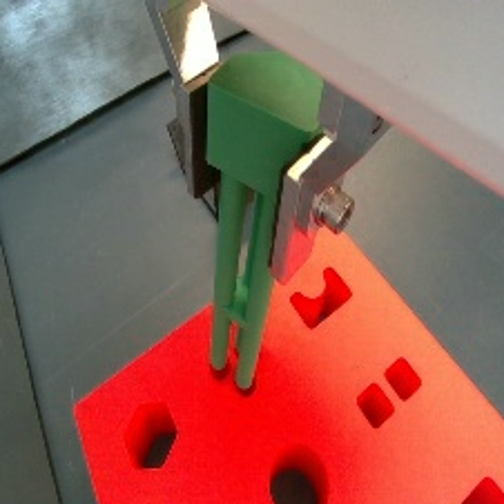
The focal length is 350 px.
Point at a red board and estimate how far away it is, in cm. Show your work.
Location: (353, 393)
Endpoints: (83, 401), (485, 401)
Size in pixels = 485 − 83 = 402 px
Real size ≈ 26.3 cm
Distance from the camera = focal length × real size ÷ size in pixels = 350 × 26.3 ÷ 402 = 22.9 cm
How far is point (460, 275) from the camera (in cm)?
31.8
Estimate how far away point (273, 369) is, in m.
0.24
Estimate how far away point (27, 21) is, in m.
0.43
